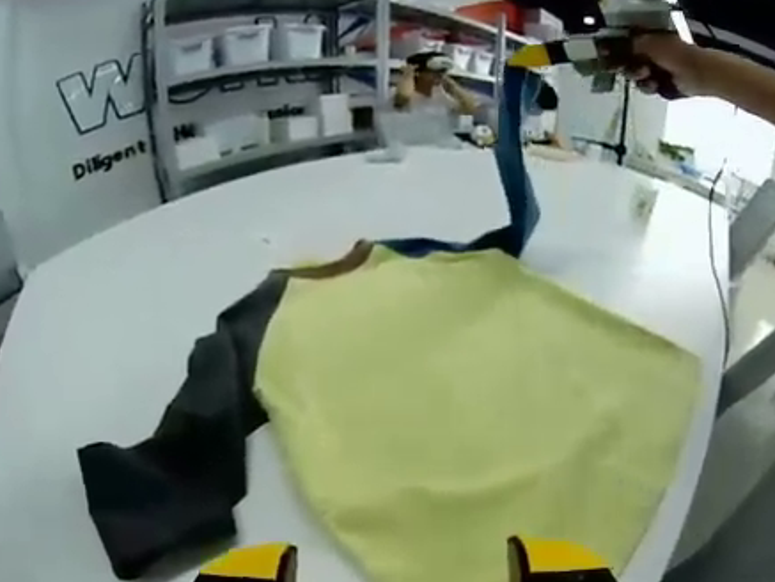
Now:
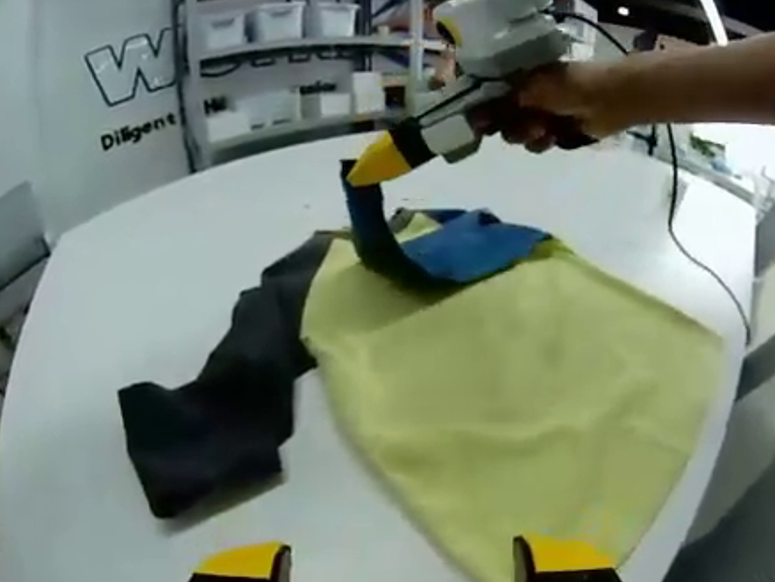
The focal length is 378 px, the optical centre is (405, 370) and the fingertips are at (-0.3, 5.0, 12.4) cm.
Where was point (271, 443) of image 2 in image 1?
[225, 504]
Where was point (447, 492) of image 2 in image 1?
[407, 554]
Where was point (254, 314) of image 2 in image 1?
[208, 364]
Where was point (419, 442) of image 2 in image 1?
[376, 501]
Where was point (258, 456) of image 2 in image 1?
[212, 519]
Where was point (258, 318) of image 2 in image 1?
[212, 368]
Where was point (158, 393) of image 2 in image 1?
[114, 452]
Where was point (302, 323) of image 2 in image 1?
[255, 374]
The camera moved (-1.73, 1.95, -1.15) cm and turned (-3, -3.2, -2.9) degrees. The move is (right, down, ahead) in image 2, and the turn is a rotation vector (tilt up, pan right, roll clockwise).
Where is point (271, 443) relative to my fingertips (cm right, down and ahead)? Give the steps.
Match in image 1: (225, 504)
Lens distortion: too large to triangulate
Depth ≈ 21.6 cm
Right of the camera ≈ -8.2 cm
Down from the camera ≈ 4.4 cm
From the fingertips = (right, down, depth) - fingertips = (-8.2, 4.4, 21.6) - (-0.3, 5.0, 12.4) = (-7.9, -0.6, 9.2) cm
Would closing now pinch that exact spot? no
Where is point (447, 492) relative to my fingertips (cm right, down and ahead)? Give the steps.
Match in image 1: (407, 554)
Lens distortion: too large to triangulate
Depth ≈ 19.9 cm
Right of the camera ≈ 2.3 cm
Down from the camera ≈ 6.7 cm
From the fingertips = (right, down, depth) - fingertips = (2.3, 6.7, 19.9) - (-0.3, 5.0, 12.4) = (2.6, 1.7, 7.5) cm
Would closing now pinch that exact spot? no
